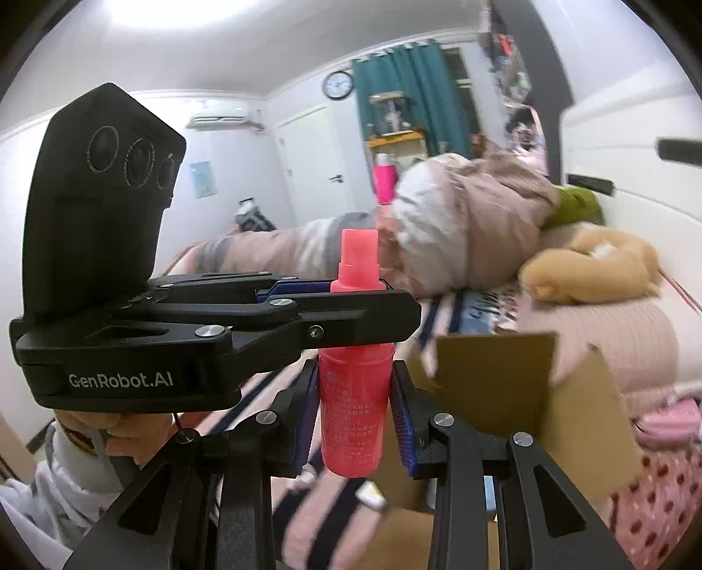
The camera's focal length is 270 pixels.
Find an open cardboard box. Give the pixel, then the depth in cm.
(x=518, y=386), 23.0 centimeters
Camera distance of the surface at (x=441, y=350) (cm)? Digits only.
26.5
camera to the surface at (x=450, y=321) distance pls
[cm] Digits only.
59.1
